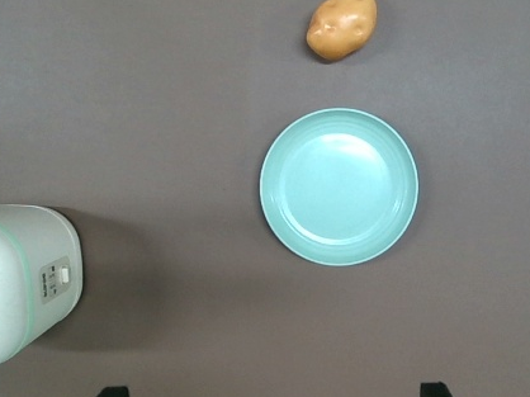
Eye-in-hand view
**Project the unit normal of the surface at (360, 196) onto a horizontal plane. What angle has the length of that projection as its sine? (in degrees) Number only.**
1

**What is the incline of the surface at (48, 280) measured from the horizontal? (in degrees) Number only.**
88

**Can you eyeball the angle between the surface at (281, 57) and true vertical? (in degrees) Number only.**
90

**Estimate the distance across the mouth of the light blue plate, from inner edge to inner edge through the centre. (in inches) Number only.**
7

